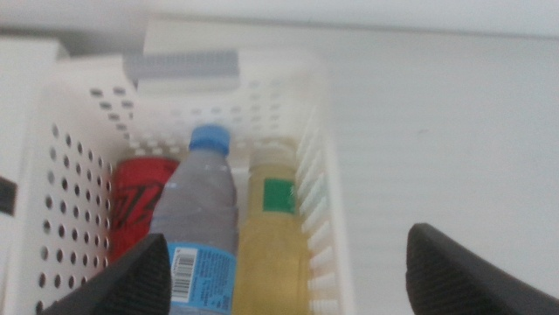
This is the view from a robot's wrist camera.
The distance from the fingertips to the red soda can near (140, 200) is 239 mm.
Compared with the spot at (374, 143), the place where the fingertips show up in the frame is lower.
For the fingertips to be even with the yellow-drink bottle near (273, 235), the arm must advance 153 mm.
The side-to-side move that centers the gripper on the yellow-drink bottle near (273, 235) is 8 mm to the left.
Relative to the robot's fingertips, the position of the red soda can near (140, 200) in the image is higher.
